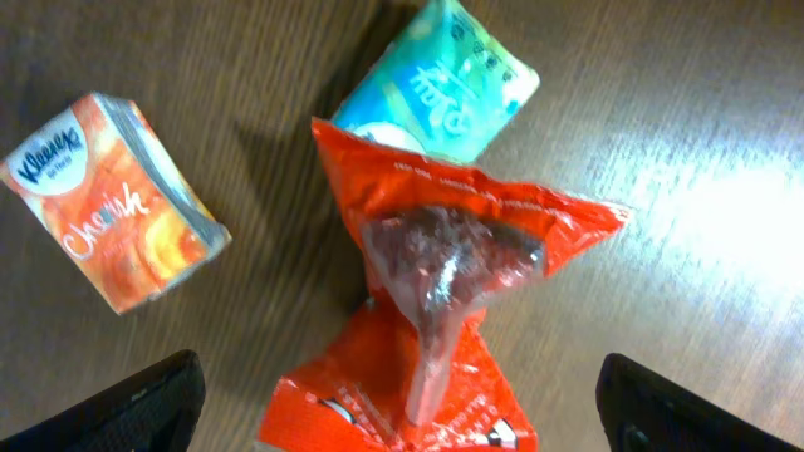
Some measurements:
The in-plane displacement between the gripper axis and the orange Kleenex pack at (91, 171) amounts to 117 mm to the left and 26 mm up.
